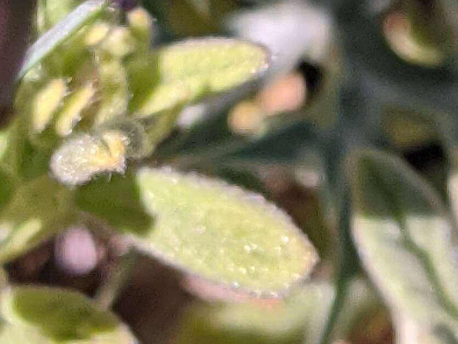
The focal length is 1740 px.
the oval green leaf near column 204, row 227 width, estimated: 0.5 cm.
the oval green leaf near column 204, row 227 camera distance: 9.7 cm.
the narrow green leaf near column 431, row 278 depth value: 11.9 cm.
